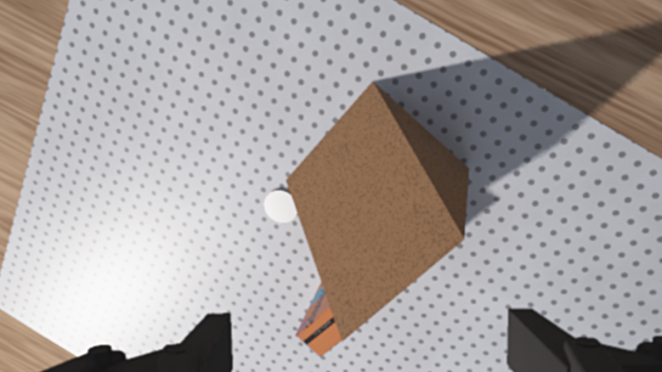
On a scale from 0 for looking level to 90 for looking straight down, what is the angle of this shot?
about 63 deg

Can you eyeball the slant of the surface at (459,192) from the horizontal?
about 90 deg

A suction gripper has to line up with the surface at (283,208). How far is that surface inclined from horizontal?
about 0 deg

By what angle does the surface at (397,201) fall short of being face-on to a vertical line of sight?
about 50 deg

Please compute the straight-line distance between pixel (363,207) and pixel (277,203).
about 7.8 centimeters

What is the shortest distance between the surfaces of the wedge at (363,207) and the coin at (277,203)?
about 0.4 centimeters

